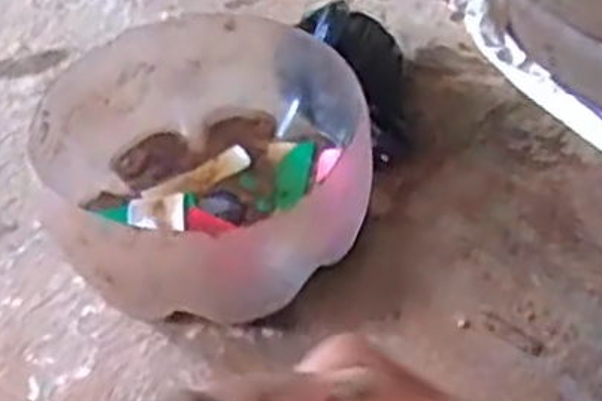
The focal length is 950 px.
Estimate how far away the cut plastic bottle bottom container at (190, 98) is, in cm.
74.1
